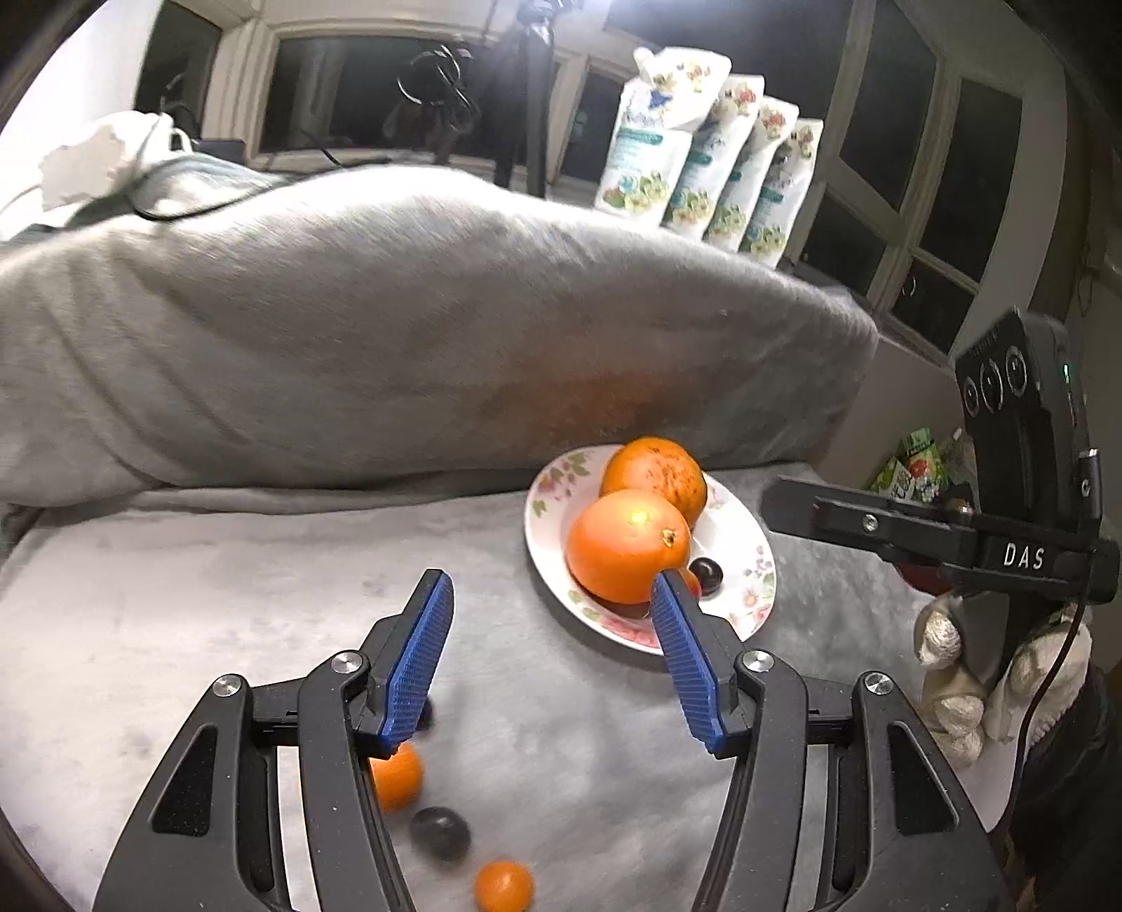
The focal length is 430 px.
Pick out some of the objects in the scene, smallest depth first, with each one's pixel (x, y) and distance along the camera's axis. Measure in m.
- small orange fruit: [398, 779], 0.132 m
- large orange: [616, 548], 0.213 m
- dark round fruit: [709, 573], 0.268 m
- large orange: [663, 467], 0.276 m
- white floral plate: [726, 532], 0.308 m
- white detergent pouch: [716, 146], 0.353 m
- white detergent pouch: [784, 190], 0.401 m
- white detergent pouch: [737, 201], 0.404 m

